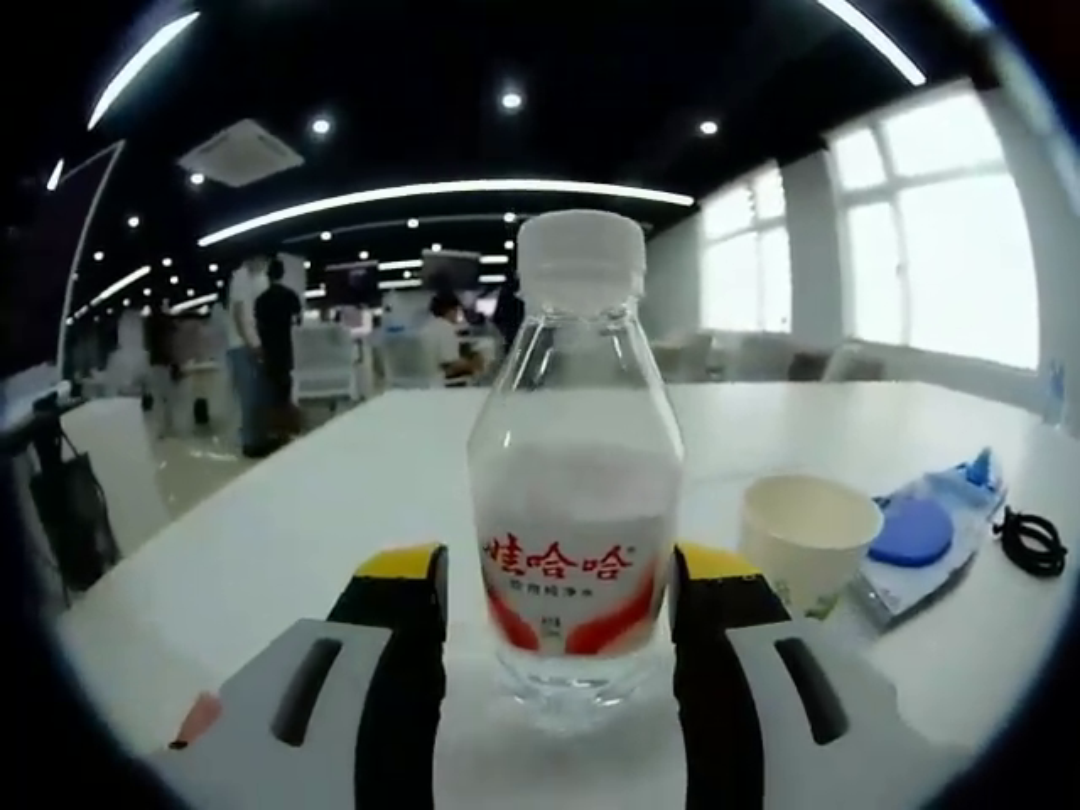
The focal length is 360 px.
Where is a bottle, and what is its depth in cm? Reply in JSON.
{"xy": [576, 442], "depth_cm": 7.2}
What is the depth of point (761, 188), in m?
2.743
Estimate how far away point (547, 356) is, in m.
0.078
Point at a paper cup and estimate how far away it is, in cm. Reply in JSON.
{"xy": [812, 527], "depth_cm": 12.3}
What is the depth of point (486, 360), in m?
2.904
